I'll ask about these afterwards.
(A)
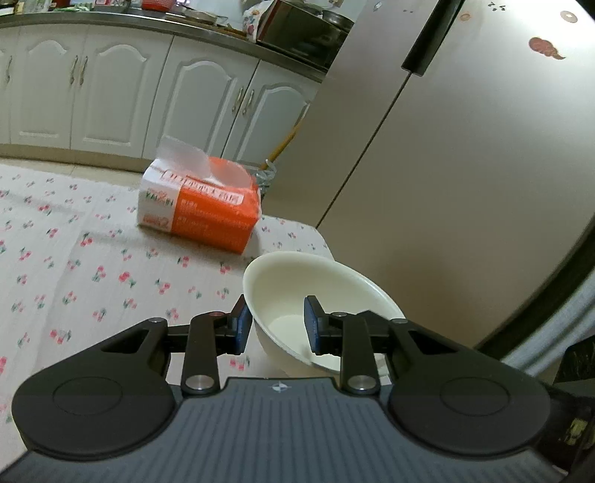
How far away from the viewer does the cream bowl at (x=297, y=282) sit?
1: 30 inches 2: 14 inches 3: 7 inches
3
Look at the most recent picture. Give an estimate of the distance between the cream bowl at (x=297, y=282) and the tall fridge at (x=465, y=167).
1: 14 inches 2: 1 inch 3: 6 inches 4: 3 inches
1
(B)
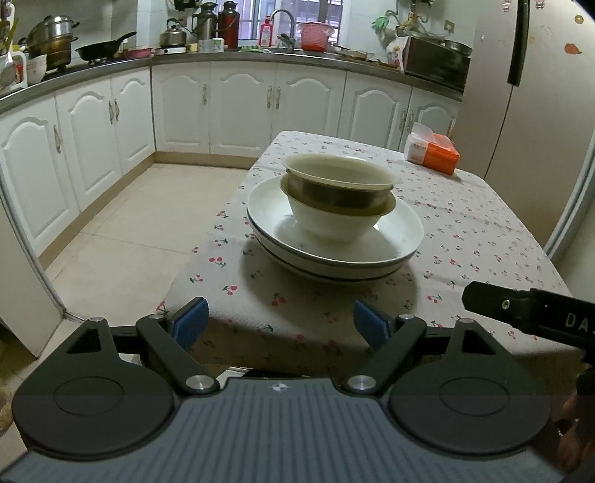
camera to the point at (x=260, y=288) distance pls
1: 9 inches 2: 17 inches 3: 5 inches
1
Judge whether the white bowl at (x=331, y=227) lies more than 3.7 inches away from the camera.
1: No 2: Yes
2
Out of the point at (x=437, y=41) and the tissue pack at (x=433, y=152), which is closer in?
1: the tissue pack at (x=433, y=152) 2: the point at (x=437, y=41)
1
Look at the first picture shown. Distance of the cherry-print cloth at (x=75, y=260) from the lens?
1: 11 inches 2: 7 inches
2
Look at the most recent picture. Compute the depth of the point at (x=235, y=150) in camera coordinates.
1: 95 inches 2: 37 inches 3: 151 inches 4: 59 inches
4
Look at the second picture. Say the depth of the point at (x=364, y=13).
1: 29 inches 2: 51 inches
2
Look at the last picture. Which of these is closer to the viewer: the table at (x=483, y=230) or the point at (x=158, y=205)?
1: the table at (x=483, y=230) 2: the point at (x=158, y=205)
1
